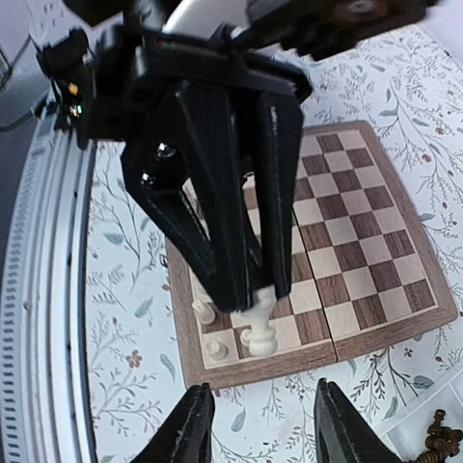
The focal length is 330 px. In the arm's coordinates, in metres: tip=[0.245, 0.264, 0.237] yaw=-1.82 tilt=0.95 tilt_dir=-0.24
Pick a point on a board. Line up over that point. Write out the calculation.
Board: pixel (371, 251)
Spot straight below the gripper: (269, 398)
Error right in the picture ≈ 0.113 m
Error up in the picture ≈ 0.141 m
Picture right, in the arm's axes = (cos(yaw), sin(yaw)) = (cos(-1.82), sin(-1.82)) = (-0.247, -0.969)
Picture up, in the arm's axes = (-sin(yaw), cos(yaw)) = (0.969, -0.247)
Move = error right × picture right + error up × picture up = 0.113 × (-0.247, -0.969) + 0.141 × (0.969, -0.247) = (0.109, -0.144) m
Target = tip + move = (0.245, 0.264) + (0.109, -0.144) = (0.354, 0.120) m
Distance to move = √(0.109² + (-0.144)²) = 0.181 m
Lined up before the move (within 0.02 m)? 0.181 ≥ 0.02, so no
